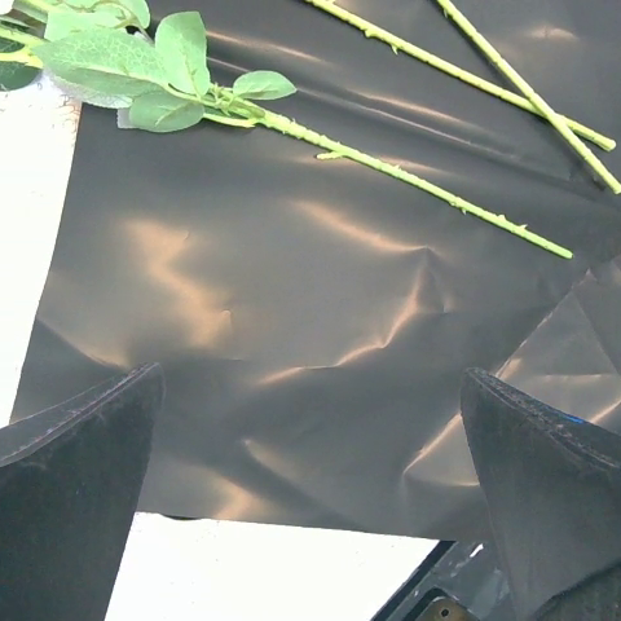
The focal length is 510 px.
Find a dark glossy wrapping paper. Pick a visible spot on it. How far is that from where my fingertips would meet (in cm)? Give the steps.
Where the fingertips would meet: at (309, 377), depth: about 14.9 cm
Dark glossy wrapping paper: at (315, 303), depth: about 30.7 cm
Ahead = object depth - fingertip depth = 30.7 - 14.9 = 15.8 cm
Right of the fingertips: about 0.2 cm
Down from the fingertips: about -2.5 cm
Total distance = sqrt(ahead^2 + right^2 + down^2) = sqrt(15.8^2 + 0.2^2 + (-2.5)^2) = 16.0 cm
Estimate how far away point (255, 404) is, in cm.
30.4
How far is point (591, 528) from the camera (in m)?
0.08
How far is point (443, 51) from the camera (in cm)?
30.6
